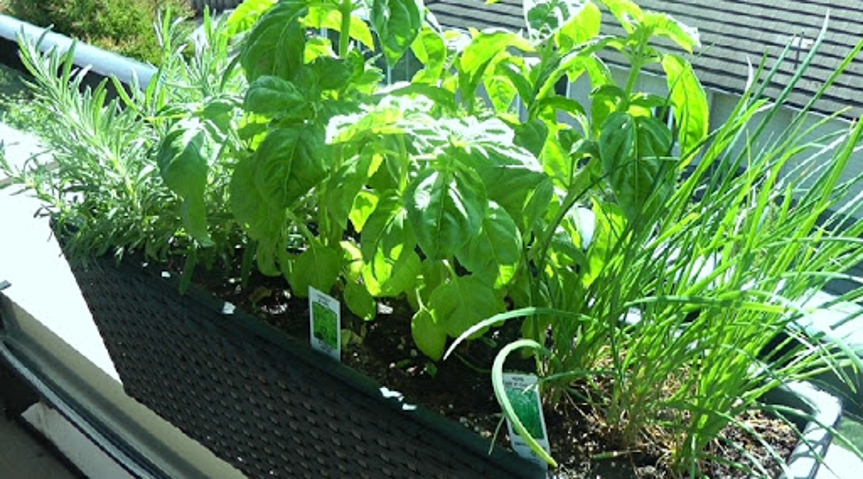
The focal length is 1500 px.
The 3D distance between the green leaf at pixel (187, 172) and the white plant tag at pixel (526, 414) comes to 33.4 cm.
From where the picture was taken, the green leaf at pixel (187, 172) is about 121.3 cm away.
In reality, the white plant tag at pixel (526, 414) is 2.8 cm wide.
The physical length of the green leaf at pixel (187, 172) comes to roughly 10.0 cm.
